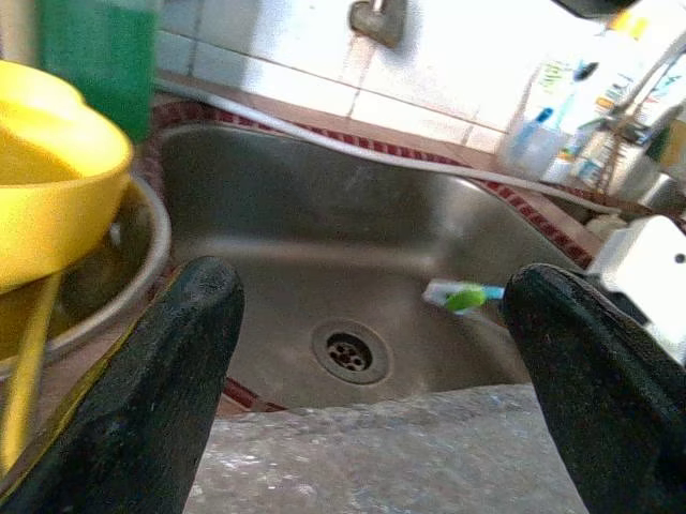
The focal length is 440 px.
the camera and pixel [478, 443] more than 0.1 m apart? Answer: Yes.
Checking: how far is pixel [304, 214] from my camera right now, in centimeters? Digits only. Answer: 48.8
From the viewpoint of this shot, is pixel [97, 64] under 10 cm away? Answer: No.
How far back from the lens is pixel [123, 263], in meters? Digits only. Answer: 0.187
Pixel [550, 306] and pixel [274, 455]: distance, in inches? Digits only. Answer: 3.5
